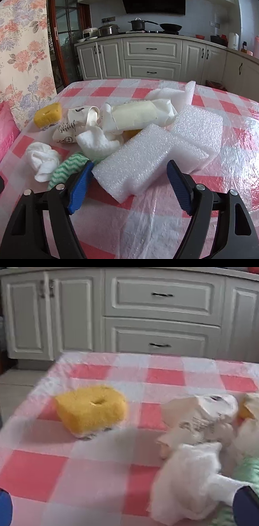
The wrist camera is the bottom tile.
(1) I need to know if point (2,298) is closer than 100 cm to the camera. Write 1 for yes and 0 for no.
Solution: 0
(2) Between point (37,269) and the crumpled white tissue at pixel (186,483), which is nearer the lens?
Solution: the crumpled white tissue at pixel (186,483)
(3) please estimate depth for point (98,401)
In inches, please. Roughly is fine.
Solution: 11 in
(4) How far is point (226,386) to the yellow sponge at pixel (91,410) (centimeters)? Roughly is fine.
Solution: 22 cm
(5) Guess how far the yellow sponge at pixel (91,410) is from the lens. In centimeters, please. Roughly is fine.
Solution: 26 cm
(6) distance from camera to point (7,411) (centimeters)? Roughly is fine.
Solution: 150 cm
